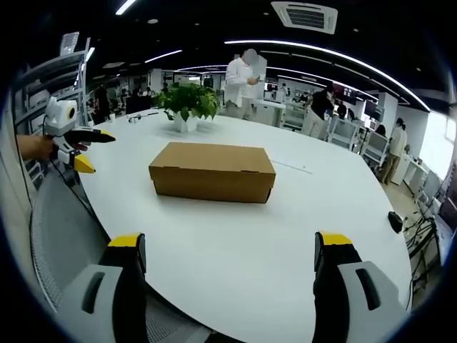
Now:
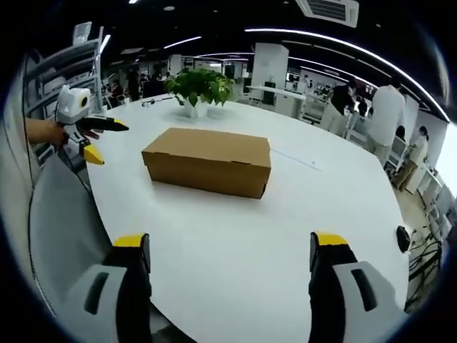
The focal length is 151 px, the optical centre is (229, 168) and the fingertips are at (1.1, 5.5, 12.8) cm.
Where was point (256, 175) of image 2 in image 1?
[262, 181]
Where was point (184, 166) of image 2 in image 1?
[193, 178]
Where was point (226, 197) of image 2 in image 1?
[231, 204]
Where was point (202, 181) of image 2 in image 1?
[210, 191]
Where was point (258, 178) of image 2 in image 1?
[263, 184]
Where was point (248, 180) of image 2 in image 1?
[254, 187]
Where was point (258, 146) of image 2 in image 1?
[259, 156]
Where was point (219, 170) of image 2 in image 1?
[226, 180]
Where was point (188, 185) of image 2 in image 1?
[194, 196]
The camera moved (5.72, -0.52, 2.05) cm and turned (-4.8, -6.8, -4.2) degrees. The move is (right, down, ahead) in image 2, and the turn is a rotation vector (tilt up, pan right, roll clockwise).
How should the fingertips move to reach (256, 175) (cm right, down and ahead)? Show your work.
Match in image 1: (262, 181)
Lens distortion: small
Without the rotation = (262, 181) rotated by (4.8, 6.8, 4.2) degrees = (281, 172)
Parallax in x = 281 - 256 = 25 px
Pixels from centre = 281 - 229 = 52 px
Depth = (focal length × move right - pixels from centre × move ahead) / parallax = (151 × 5.72 - 52 × 2.05) / 25 = (863.72 - 106.6) / 25 = 757.12 / 25 = 30.3 cm
Right of the camera ≈ 5.4 cm
Down from the camera ≈ 1.2 cm
Offset = (right, down, depth) - fingertips = (5.4, 1.2, 30.3) - (1.1, 5.5, 12.8) = (4.3, -4.3, 17.5) cm
Is that point where the fingertips would close? no
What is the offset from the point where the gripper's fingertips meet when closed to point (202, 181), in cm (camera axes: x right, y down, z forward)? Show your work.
Match in image 1: (210, 191)
Lens distortion: small
Without the rotation = (210, 191) rotated by (4.8, 6.8, 4.2) degrees = (227, 177)
Parallax in x = 227 - 202 = 25 px
Pixels from centre = 227 - 229 = -2 px
Depth = (focal length × move right - pixels from centre × move ahead) / parallax = (151 × 5.72 - (-2) × 2.05) / 25 = (863.72 - (-4.1)) / 25 = 867.82 / 25 = 34.7 cm
Right of the camera ≈ -6.3 cm
Down from the camera ≈ 2.8 cm
Offset = (right, down, depth) - fingertips = (-6.3, 2.8, 34.7) - (1.1, 5.5, 12.8) = (-7.4, -2.7, 21.9) cm
Is that point where the fingertips would close? no
